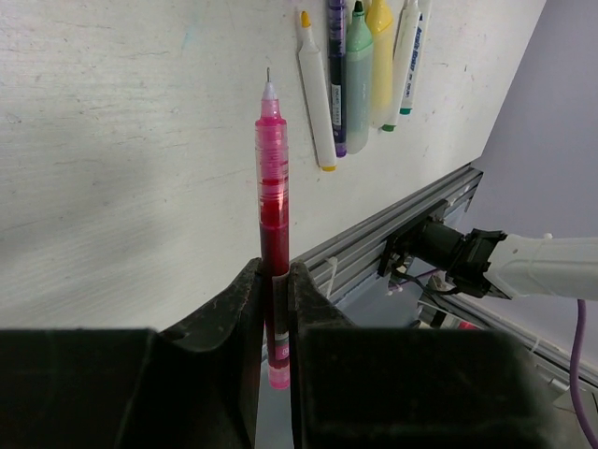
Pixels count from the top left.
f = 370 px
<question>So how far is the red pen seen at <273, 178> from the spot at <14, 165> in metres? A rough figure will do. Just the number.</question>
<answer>0.09</answer>
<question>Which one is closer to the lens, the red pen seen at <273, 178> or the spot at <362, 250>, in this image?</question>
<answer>red pen seen at <273, 178></answer>
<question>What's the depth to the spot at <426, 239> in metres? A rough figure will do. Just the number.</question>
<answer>0.53</answer>
